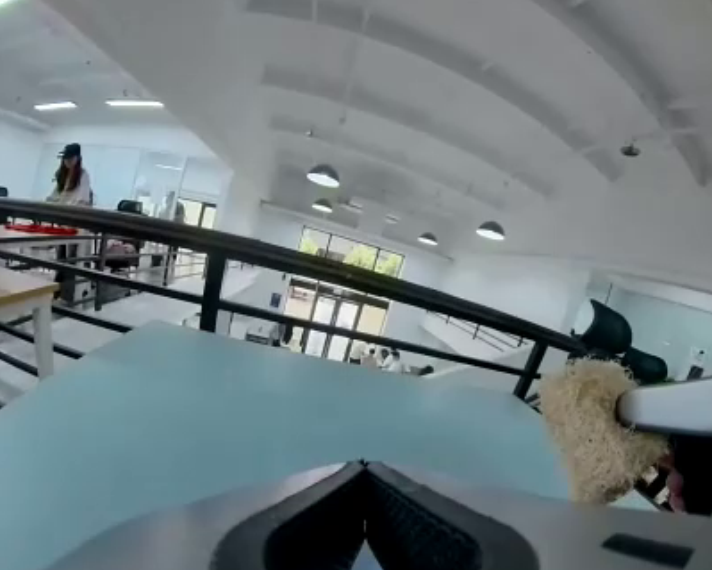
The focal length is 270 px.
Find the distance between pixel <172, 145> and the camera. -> Close to 418 centimeters.
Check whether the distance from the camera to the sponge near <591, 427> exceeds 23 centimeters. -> nope
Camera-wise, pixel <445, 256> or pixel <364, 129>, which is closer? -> The closer one is pixel <364, 129>.
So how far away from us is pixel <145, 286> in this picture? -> The depth is 85 centimeters.
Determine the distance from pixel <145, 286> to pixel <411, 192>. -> It's about 632 centimeters.
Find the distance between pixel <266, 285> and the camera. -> It's roughly 654 centimeters from the lens.
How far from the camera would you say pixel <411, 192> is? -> 638 centimeters, roughly.
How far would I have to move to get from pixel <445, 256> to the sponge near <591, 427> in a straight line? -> They're about 751 centimeters apart.
